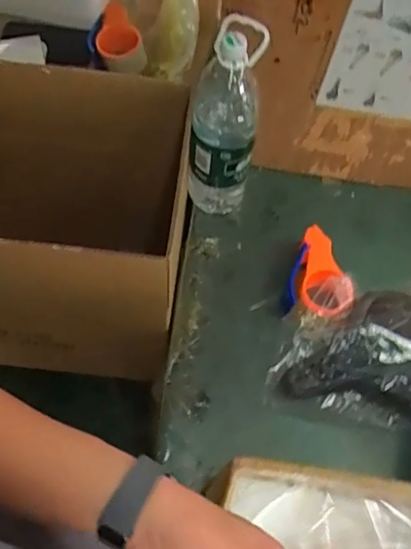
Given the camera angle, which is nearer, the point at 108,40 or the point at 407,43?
the point at 407,43

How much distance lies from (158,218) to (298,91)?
0.479 metres

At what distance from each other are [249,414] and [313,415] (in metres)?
0.098

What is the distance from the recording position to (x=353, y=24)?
687 millimetres

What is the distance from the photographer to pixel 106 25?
847 mm

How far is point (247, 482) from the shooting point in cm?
63.8

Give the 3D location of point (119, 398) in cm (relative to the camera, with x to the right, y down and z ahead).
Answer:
(-19.2, 27.4, 116.4)

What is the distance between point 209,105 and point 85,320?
0.363 meters

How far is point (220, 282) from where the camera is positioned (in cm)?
86.1

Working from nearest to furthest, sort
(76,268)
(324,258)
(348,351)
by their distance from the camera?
(76,268)
(348,351)
(324,258)

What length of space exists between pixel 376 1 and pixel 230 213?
376 millimetres

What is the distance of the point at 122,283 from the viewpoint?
2.240 feet

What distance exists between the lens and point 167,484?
0.349 metres

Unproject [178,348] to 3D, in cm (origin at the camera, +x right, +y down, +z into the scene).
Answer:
(-4.2, 11.4, 81.0)

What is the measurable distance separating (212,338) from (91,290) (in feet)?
0.694

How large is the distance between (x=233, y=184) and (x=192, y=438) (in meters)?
0.392

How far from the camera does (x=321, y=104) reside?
804 millimetres

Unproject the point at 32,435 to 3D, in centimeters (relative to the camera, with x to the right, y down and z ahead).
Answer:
(-12.6, 11.7, 38.1)

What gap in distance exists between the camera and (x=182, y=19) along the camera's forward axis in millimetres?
885

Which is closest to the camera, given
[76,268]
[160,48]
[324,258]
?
[76,268]

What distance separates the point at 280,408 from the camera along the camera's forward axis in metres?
0.778

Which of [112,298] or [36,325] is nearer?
[112,298]

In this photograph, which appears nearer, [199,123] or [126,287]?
[126,287]
